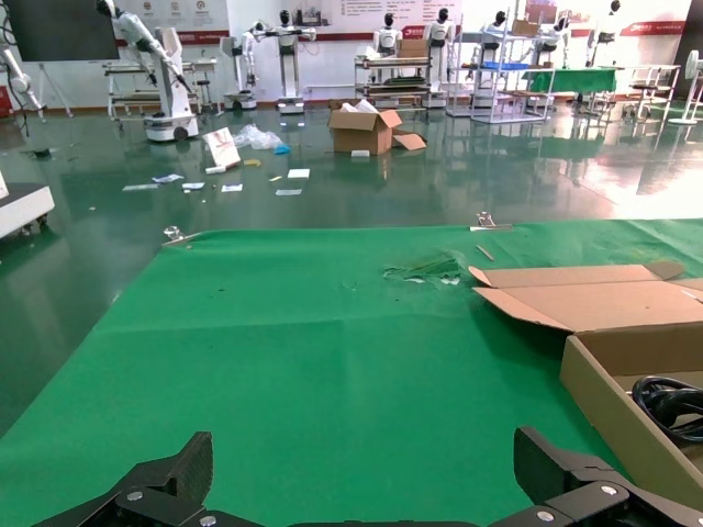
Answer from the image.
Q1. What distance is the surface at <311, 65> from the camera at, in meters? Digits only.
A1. 5.46

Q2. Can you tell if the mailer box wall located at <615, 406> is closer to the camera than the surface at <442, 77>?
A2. yes

